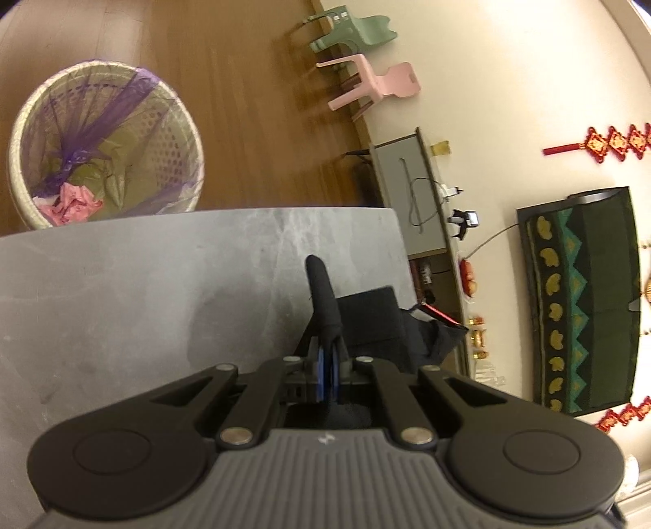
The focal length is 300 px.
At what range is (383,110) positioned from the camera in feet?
5.735

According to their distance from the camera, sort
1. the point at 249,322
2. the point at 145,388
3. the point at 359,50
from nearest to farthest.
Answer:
the point at 145,388 < the point at 249,322 < the point at 359,50

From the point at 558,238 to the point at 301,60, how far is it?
1.767 meters

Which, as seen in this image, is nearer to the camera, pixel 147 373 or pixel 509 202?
pixel 147 373

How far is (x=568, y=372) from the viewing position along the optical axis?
4.504ft

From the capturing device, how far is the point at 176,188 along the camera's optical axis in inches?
14.56

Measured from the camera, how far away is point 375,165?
1.522m

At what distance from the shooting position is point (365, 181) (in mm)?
1836

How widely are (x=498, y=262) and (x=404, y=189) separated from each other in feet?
2.397

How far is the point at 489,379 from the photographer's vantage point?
161.6 centimetres

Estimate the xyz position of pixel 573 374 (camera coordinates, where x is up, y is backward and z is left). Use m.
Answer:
(-0.606, -1.355, -1.531)

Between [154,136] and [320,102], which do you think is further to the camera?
[320,102]

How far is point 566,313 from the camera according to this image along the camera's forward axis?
135.2cm

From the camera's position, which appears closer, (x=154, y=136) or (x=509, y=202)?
(x=154, y=136)

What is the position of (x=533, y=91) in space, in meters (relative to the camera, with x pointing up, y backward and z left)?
(1.130, -1.263, -1.251)

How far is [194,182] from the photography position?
0.362 m

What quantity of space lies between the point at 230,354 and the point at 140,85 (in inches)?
15.29

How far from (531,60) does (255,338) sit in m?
2.173

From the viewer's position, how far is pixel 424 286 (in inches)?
64.93

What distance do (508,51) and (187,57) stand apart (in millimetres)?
1830

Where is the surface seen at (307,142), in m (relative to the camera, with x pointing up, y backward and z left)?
(0.630, -1.317, 0.091)

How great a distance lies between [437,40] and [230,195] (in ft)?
5.765

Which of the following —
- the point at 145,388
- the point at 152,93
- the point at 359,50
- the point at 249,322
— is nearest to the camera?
the point at 145,388
